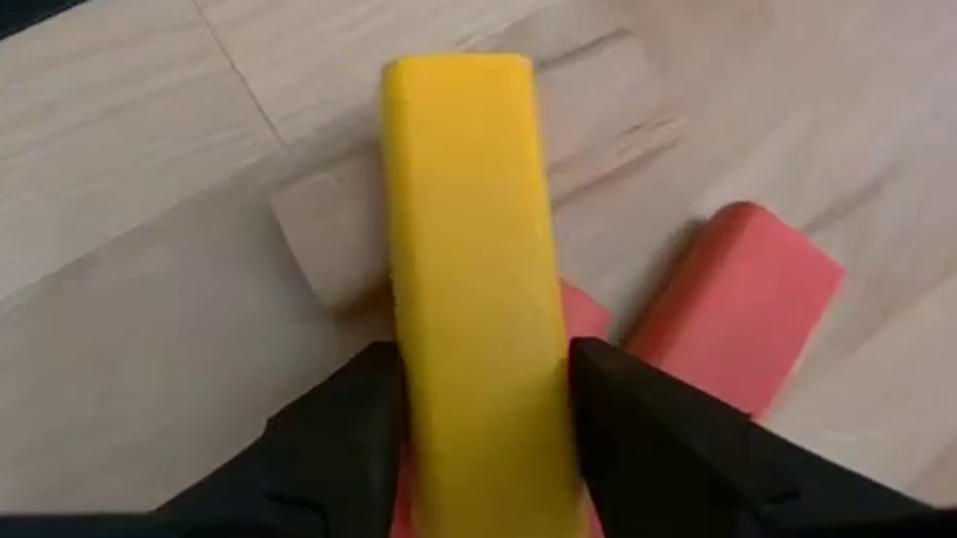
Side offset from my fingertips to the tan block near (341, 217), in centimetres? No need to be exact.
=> 2 cm left
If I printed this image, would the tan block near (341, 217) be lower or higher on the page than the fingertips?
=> higher
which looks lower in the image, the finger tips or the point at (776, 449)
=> the point at (776, 449)
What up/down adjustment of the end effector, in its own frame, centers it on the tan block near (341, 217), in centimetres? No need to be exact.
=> 2 cm up
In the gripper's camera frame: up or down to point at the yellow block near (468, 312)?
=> up
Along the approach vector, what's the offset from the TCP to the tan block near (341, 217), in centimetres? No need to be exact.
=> 1 cm
